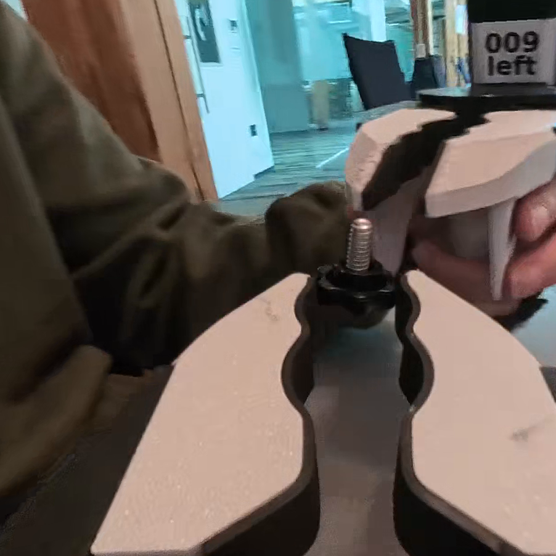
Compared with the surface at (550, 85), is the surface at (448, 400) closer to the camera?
yes
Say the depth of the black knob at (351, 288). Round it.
13 cm
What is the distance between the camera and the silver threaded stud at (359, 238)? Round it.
13 cm
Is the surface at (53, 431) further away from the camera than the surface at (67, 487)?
yes
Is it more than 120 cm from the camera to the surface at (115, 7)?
no
